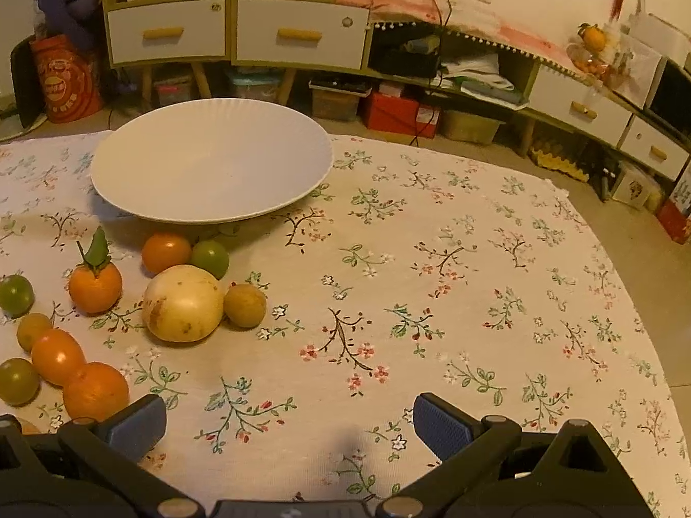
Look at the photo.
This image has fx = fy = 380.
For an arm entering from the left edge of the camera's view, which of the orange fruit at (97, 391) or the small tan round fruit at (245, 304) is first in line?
the orange fruit
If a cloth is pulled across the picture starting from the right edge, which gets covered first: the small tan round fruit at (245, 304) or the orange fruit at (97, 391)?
the small tan round fruit
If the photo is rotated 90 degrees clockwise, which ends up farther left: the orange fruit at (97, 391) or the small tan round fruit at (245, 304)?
the orange fruit
